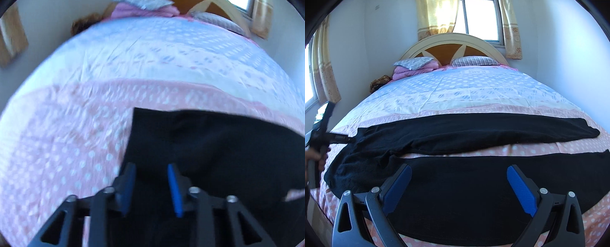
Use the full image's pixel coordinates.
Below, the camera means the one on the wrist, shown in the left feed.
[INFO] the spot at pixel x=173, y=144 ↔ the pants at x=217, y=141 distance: 2.2 inches
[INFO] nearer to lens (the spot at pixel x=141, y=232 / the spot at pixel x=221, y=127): The spot at pixel x=141, y=232
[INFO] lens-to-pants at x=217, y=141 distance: 5.6 inches
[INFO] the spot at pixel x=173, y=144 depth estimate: 5.7 inches
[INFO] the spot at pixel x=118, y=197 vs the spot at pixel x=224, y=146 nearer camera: The spot at pixel x=118, y=197
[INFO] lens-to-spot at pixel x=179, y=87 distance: 8.1 inches
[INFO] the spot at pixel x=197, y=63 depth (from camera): 10.2 inches
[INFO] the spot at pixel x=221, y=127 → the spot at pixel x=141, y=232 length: 6.3 inches
